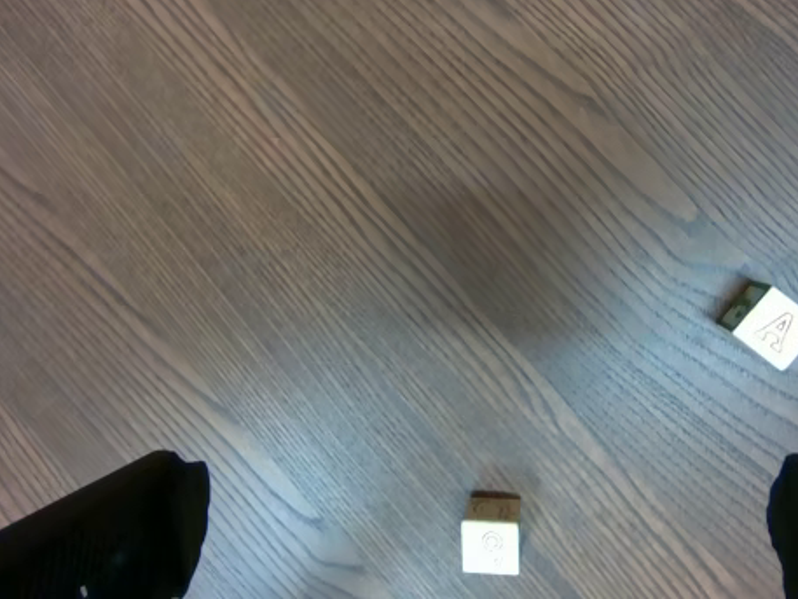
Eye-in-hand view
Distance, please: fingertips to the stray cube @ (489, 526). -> 22.7 centimeters
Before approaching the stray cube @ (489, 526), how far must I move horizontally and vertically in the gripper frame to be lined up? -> right by 1.3 centimeters, down by 17.5 centimeters
